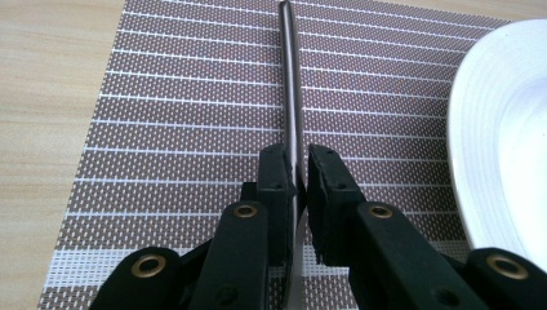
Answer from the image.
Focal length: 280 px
The front-to-back separation from the spot at (x=23, y=207) back to the spot at (x=38, y=56) is 2.5 centimeters.
The front-to-back separation from the spot at (x=16, y=270) back to the placemat at (x=160, y=116) is 3.1 centimeters.
The front-to-back separation from the spot at (x=316, y=208) back to the spot at (x=484, y=122) is 2.6 centimeters.
